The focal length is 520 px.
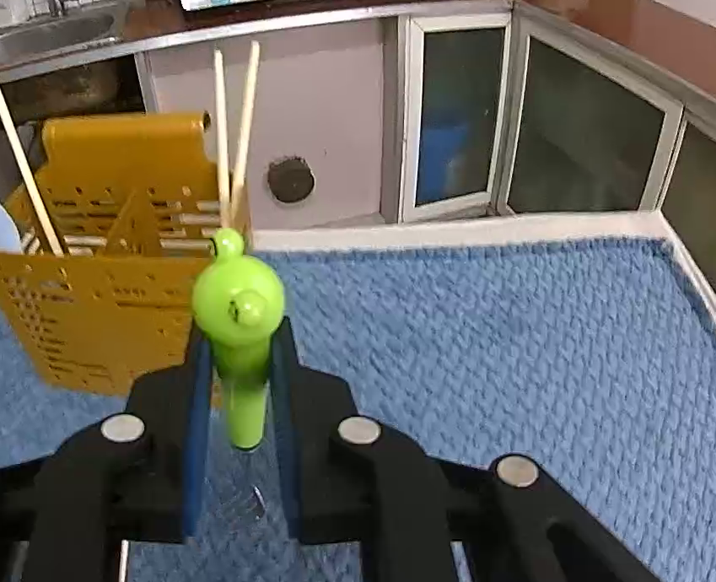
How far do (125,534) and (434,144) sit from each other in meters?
1.36

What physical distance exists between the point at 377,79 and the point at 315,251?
35.73 inches

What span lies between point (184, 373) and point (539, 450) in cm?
28.0

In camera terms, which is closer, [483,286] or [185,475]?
[185,475]

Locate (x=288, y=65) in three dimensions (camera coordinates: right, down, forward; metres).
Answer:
(-0.147, -0.506, 1.085)

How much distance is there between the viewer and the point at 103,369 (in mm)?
302

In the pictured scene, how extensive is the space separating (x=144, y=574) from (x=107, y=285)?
16.5 centimetres

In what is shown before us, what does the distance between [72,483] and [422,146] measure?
1340 mm

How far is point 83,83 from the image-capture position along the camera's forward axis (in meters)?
0.96

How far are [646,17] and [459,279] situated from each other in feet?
3.75

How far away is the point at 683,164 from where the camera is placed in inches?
32.71

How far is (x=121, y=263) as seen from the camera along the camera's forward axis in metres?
0.24

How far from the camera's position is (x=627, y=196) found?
1004 millimetres

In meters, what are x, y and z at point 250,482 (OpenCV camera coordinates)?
(-0.058, 0.116, 0.290)

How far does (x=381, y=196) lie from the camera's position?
146.9 centimetres

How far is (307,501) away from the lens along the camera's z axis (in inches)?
2.81

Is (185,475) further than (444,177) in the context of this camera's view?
No

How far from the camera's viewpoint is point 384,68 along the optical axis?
1.19m

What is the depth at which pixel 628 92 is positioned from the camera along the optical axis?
0.89 meters

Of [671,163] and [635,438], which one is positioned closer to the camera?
[635,438]

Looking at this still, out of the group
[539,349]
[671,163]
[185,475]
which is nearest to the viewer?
[185,475]

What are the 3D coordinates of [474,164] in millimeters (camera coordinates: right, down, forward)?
(340, -343, 1429)

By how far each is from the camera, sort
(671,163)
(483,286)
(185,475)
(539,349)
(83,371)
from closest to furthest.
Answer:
(185,475) < (83,371) < (539,349) < (483,286) < (671,163)
